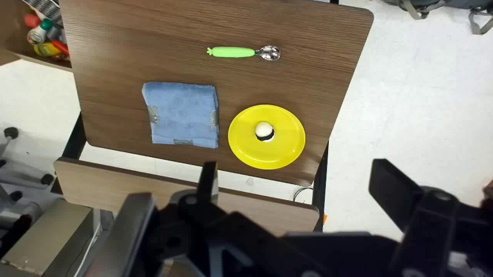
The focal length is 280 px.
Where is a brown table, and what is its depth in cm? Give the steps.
Position in the image: (154, 50)
Edge pixels: (71, 56), (343, 98)
Apparent span = √((343 − 71)² + (98 − 56)²) = 275 px
Real span ≈ 61.2 cm
Depth = focal length × real span / apparent span = 280 × 61.2 / 275 = 62.3 cm
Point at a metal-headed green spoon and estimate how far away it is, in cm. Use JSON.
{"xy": [242, 52], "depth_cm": 57.2}
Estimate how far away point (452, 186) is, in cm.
157.1
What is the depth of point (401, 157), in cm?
149.8
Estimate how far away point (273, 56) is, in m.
0.569
